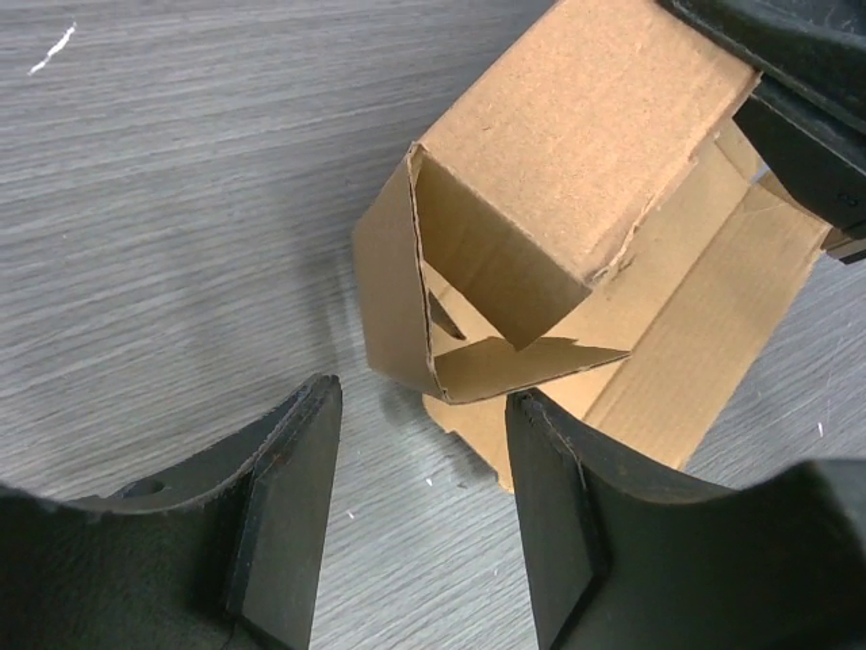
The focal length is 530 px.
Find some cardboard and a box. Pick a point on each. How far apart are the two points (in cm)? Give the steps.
Cardboard: pixel (518, 202), depth ≈ 11.4 cm
Box: pixel (578, 220), depth ≈ 11.4 cm
Offset across the image ≈ 1.3 cm
Depth offset = 11.4 - 11.4 = 0.0 cm
Total distance = sqrt(offset across the image^2 + depth offset^2) = sqrt(1.3^2 + 0.0^2) = 1.3 cm
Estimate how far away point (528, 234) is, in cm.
11.3
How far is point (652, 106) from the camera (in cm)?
12.0
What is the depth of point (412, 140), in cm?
23.7
